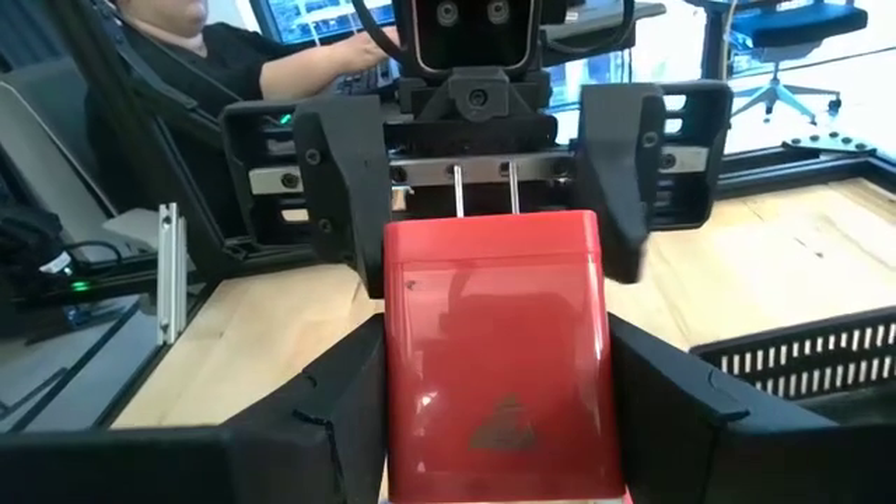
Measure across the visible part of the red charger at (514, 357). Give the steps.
Real size ~ 4.3 cm
Edges: (387, 360), (609, 356)
Size in pixels = sqrt((609 - 387)**2 + (360 - 356)**2) = 222 px
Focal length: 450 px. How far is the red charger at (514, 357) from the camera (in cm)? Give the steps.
Distance from the camera = focal length * real size / size in pixels = 450 * 4.3 / 222 = 8.7 cm
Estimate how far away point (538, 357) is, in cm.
8.7
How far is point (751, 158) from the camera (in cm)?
51.2
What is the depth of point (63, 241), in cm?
57.6
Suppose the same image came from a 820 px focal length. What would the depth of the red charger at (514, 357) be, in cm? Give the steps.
Distance from the camera = focal length * real size / size in pixels = 820 * 4.3 / 222 = 15.9 cm
